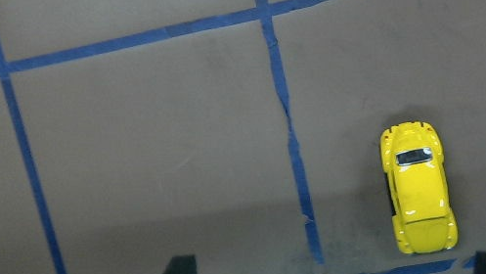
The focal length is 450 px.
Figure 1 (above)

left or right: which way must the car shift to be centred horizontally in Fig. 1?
Left.
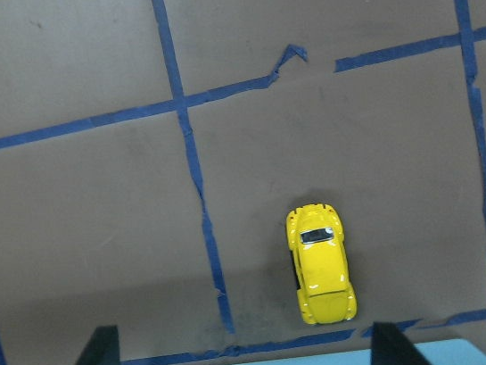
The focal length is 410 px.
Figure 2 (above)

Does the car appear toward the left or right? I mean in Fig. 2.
Right.
